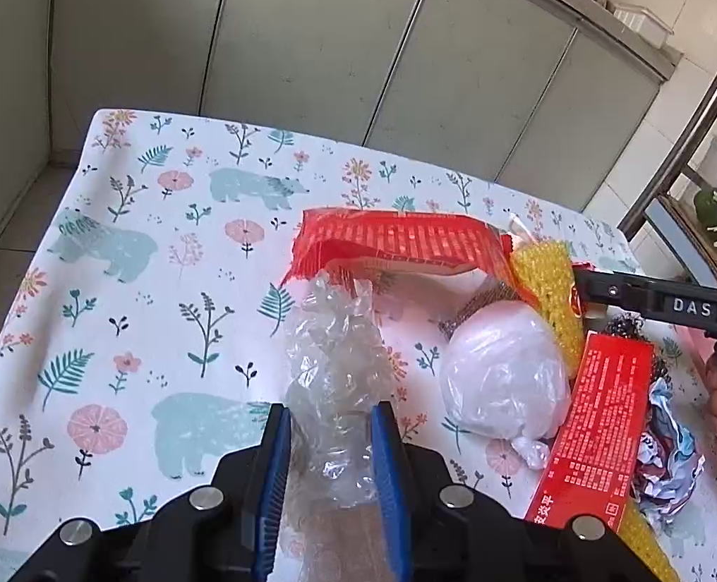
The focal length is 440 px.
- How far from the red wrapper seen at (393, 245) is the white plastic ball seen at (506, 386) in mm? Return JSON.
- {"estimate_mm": 76}
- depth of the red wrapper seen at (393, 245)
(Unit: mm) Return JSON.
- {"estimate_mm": 189}
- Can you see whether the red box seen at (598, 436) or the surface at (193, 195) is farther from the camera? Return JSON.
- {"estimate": "surface at (193, 195)"}
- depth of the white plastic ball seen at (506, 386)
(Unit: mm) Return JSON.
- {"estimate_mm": 163}
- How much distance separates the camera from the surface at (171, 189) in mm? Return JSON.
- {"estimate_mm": 239}
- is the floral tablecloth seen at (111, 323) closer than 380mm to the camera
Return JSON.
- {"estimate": true}
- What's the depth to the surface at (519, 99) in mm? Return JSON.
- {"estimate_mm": 960}
